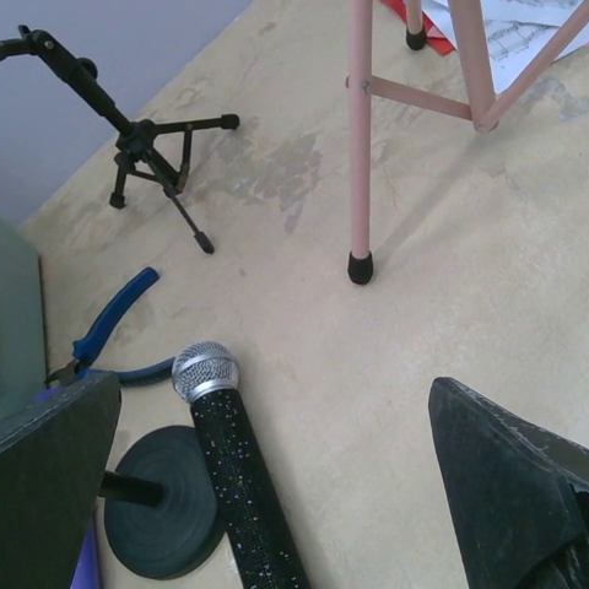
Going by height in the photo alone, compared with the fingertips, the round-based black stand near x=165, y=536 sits lower.
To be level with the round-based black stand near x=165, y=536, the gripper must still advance 1.6 inches.
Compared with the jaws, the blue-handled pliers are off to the left.
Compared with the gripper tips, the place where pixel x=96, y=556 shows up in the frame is lower.
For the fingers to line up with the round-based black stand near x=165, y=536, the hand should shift 3.5 inches left.
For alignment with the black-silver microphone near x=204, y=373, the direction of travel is left.
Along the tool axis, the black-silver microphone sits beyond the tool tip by 5.4 inches.
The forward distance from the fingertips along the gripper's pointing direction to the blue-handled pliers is 8.5 inches.
